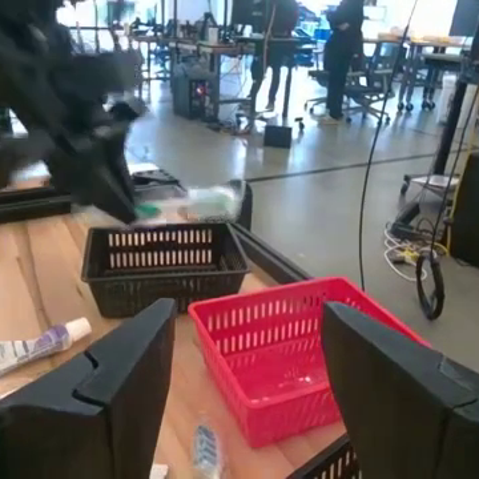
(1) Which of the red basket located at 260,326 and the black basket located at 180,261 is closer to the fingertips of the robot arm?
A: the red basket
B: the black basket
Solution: A
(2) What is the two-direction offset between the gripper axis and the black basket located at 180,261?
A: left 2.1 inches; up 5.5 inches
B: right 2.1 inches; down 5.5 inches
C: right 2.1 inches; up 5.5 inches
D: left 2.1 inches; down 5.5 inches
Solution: D
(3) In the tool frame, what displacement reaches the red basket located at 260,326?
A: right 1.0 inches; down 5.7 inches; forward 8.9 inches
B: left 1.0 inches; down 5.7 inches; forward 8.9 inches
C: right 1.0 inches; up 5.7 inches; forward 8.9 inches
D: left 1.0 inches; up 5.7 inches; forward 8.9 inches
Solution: A
